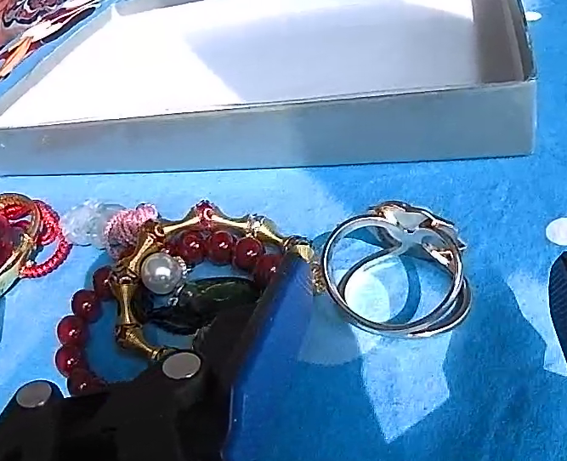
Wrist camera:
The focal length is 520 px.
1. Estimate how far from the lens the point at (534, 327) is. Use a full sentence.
The distance between the lens and the point at (534, 327) is 13.0 centimeters.
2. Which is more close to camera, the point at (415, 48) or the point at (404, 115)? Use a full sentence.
Of the point at (404, 115) and the point at (415, 48), the one nearer the lens is the point at (404, 115).
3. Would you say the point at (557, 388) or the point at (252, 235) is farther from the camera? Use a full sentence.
In terms of distance to the camera, between the point at (557, 388) and the point at (252, 235) the larger belongs to the point at (252, 235).
